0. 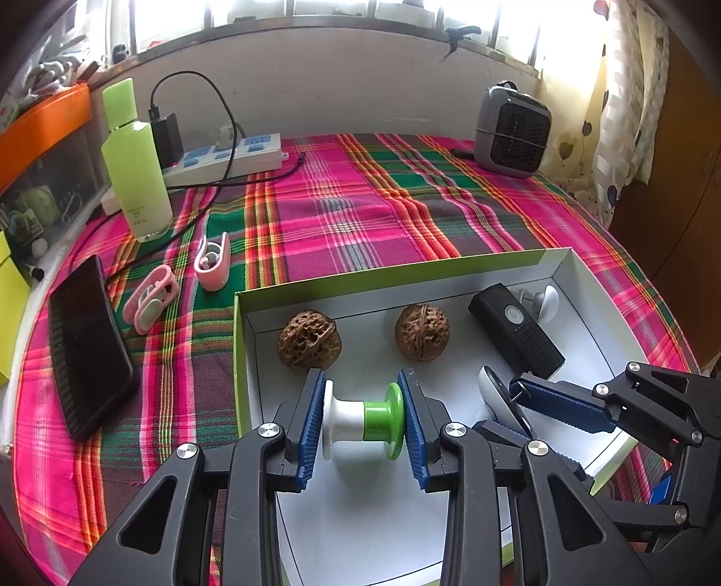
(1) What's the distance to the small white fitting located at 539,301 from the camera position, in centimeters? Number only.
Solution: 15.7
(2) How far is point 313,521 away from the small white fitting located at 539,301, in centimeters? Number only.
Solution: 18.1
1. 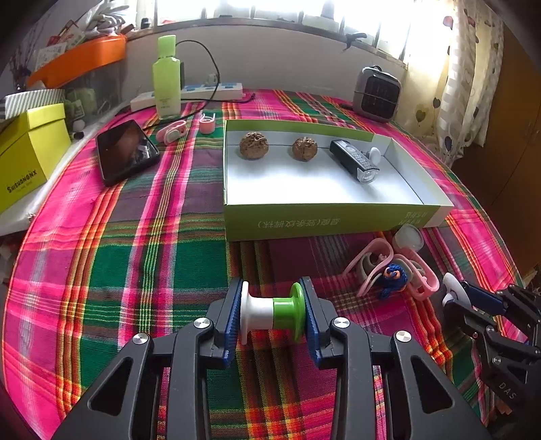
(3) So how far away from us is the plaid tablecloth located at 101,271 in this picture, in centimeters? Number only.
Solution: 11.7
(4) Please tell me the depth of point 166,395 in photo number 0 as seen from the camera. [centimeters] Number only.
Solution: 12.2
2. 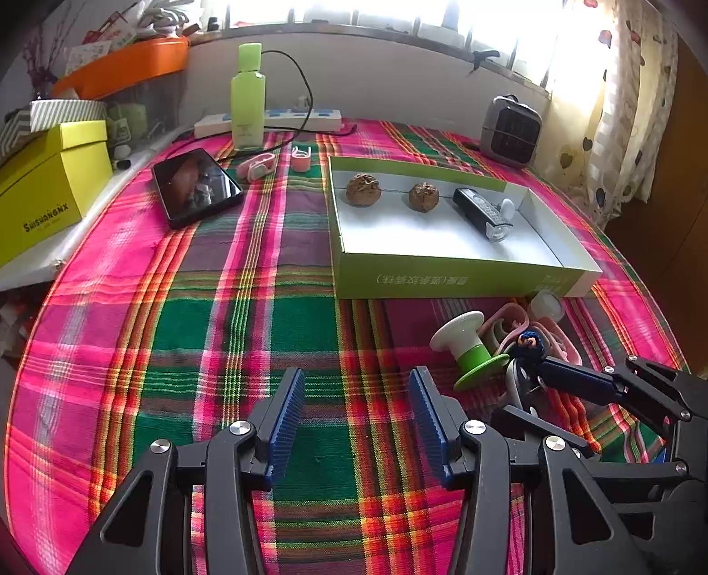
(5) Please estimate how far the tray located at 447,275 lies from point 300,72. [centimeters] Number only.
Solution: 58.3
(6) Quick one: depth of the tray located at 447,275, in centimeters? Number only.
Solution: 16.1
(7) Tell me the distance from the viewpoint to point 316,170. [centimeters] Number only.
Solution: 29.1
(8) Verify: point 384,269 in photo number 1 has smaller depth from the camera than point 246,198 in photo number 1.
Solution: Yes
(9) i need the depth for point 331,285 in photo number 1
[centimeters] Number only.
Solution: 13.6
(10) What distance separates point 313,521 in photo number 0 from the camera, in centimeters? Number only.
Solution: 9.2
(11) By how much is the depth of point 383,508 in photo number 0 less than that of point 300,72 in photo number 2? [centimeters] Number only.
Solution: 37.1
